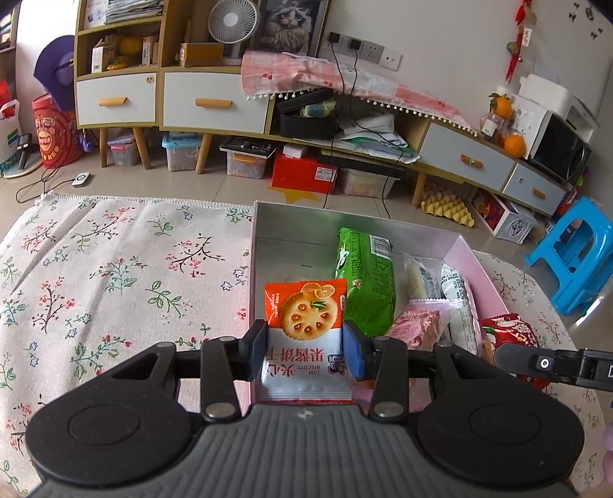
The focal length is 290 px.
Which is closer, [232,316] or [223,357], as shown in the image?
[223,357]

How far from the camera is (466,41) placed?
81.0 centimetres

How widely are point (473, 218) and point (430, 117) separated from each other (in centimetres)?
62.2

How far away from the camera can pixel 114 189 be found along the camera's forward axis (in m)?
0.843

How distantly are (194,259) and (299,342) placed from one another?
0.524 feet

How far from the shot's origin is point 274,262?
27.2 centimetres

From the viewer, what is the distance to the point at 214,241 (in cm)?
27.9

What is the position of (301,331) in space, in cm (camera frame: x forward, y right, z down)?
(14.3, -0.1, 3.6)

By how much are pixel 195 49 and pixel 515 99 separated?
134.1 centimetres

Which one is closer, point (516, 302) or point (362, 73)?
point (516, 302)

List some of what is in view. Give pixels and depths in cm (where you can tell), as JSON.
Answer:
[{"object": "pink box", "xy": [481, 273], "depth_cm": 28.0}, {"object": "blue stool", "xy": [575, 253]}, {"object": "green packet", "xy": [368, 284], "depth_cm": 21.6}, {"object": "pink packet", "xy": [418, 324], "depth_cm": 18.9}, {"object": "floral tablecloth", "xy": [115, 268], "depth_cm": 22.4}]

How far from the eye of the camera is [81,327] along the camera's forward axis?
174 millimetres

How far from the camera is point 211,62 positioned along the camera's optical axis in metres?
0.726

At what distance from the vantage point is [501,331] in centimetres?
16.0

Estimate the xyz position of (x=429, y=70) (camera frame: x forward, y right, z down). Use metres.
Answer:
(0.935, 0.540, -0.816)

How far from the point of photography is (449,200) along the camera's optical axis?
1.195 metres

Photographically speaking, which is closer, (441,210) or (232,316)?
(232,316)

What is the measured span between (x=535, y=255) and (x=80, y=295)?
60.96 inches
